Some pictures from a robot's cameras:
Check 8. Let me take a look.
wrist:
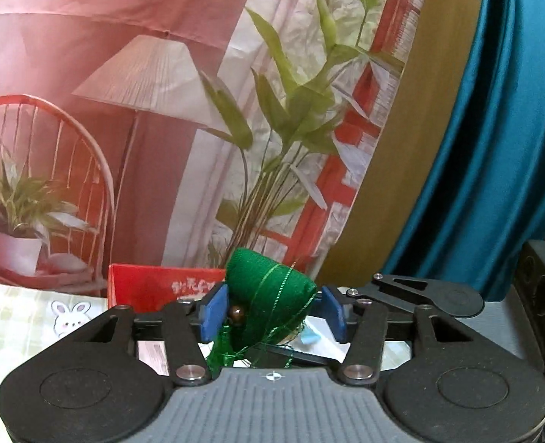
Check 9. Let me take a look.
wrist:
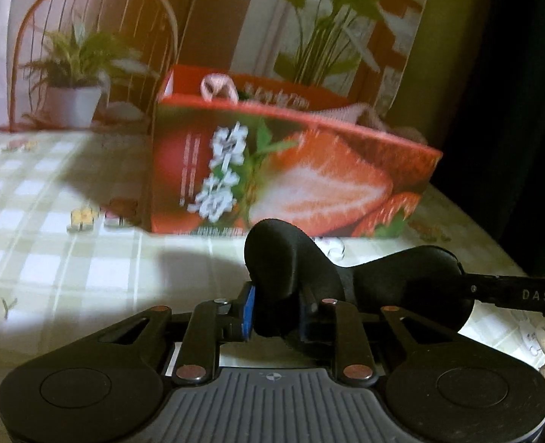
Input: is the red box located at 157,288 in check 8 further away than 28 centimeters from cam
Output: yes
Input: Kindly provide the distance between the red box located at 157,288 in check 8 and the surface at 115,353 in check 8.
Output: 33.4 centimeters
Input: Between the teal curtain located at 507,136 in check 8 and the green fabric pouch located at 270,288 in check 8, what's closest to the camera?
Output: the green fabric pouch
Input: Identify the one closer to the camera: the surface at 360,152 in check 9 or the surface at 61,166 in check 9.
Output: the surface at 360,152 in check 9
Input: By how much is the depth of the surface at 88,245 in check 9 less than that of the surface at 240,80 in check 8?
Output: 21.4 centimeters
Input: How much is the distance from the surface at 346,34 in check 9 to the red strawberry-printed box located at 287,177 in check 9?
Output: 46.3 centimeters
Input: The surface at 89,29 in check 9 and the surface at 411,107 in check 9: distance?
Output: 77.3 centimeters
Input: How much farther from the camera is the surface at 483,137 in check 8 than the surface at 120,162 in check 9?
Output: 23.3 centimeters
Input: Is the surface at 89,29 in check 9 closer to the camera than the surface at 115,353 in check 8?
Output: no
